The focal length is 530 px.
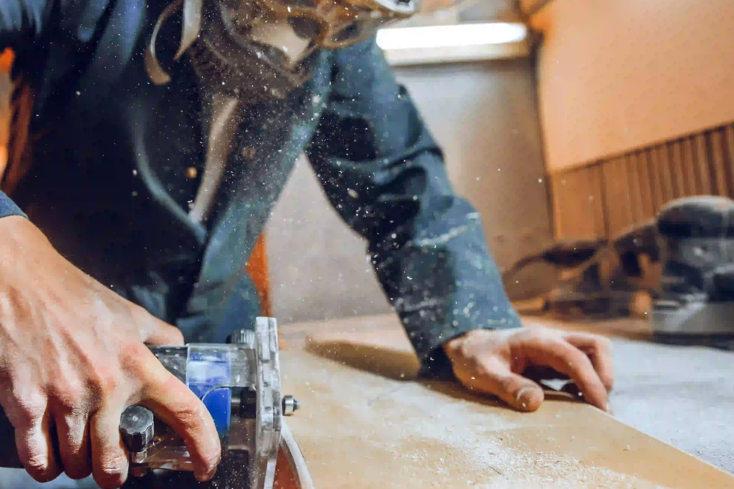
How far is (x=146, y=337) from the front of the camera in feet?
1.38

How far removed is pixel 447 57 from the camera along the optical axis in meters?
1.00

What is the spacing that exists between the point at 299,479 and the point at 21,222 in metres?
0.26

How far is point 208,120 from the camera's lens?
447mm

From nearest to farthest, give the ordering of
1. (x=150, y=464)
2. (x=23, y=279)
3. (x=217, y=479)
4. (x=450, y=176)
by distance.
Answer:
(x=23, y=279), (x=150, y=464), (x=217, y=479), (x=450, y=176)

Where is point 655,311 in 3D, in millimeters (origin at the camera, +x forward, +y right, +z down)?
(1110, 563, 128)

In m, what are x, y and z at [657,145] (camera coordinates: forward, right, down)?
(1.13, 0.59, -0.21)

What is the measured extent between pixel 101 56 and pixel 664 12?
0.66 metres

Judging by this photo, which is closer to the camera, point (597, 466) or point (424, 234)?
point (597, 466)

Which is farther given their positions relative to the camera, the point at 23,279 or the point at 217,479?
the point at 217,479

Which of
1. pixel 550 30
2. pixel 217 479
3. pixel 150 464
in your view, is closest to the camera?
pixel 150 464

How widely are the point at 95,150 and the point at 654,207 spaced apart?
1287mm

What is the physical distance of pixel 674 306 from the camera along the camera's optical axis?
3.61 feet

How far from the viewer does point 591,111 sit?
2.87 feet

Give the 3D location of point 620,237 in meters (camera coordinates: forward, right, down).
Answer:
(1.30, 0.59, -0.02)

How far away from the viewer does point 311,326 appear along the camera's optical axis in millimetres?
657

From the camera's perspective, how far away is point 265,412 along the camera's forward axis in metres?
0.39

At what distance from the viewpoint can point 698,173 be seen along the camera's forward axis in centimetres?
119

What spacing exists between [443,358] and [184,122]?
1.39 ft

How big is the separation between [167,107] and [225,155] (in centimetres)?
7

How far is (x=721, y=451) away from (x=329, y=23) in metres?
0.46

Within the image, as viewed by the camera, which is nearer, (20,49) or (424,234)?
(20,49)

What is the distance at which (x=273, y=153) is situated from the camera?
1.69ft
